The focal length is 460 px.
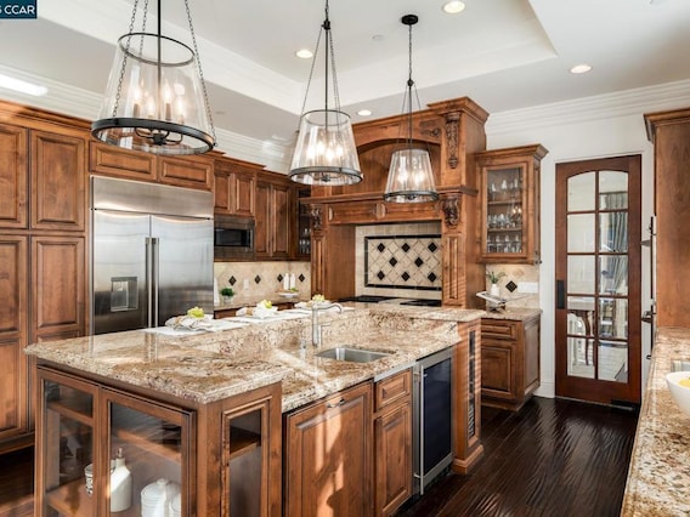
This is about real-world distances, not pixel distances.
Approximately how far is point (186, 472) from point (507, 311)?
4040 mm

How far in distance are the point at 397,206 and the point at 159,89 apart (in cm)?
344

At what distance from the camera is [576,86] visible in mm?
4344

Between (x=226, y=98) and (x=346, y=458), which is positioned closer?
(x=346, y=458)

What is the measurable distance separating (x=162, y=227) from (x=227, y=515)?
10.9 feet

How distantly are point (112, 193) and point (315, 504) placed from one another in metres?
3.20

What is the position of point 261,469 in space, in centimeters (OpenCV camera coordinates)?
(-28, 72, 157)

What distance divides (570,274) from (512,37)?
2.50m

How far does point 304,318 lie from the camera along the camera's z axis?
315 centimetres

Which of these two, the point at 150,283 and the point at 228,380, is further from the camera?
the point at 150,283

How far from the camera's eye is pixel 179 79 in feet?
6.10

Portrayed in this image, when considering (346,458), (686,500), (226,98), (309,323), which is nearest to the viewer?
(686,500)

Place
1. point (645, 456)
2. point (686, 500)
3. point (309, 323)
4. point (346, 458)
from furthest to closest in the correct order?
point (309, 323), point (346, 458), point (645, 456), point (686, 500)

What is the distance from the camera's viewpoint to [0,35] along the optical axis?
3.18m

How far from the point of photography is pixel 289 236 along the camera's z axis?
6.31 metres

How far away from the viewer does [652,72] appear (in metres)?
4.01

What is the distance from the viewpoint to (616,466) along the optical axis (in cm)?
326

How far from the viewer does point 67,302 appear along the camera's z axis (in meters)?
3.78

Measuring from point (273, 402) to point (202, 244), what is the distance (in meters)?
3.38

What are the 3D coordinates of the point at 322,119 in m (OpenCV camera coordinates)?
(-0.13, -0.81, 2.67)

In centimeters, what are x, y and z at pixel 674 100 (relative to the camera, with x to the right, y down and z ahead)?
(312, -150, 433)

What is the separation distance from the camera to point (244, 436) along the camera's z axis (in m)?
1.55

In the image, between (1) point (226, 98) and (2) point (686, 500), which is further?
(1) point (226, 98)
